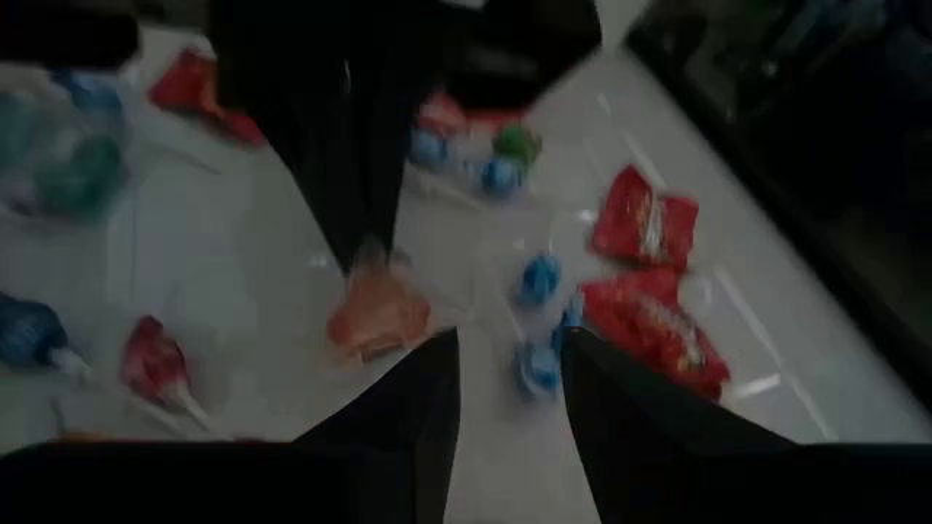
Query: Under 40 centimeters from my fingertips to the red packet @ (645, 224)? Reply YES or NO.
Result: YES
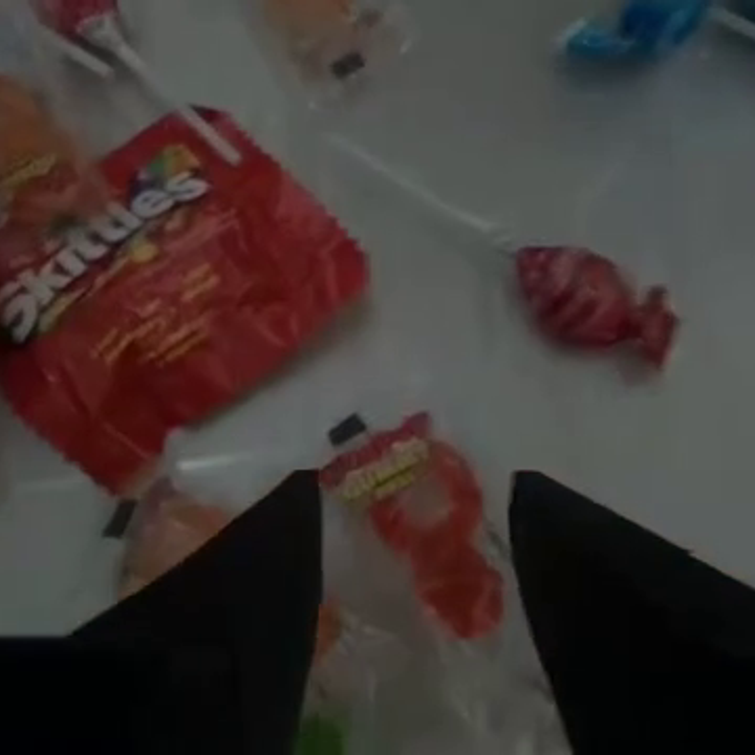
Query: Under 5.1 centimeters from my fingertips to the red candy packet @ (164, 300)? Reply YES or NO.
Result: NO
